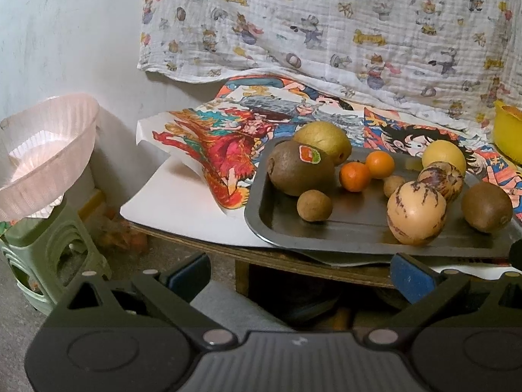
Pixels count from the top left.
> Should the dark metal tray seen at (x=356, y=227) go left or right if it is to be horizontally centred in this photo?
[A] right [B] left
B
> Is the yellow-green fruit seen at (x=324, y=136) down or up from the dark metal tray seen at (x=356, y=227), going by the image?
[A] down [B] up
B
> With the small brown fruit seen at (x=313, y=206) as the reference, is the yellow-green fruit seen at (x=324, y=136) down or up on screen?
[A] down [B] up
B
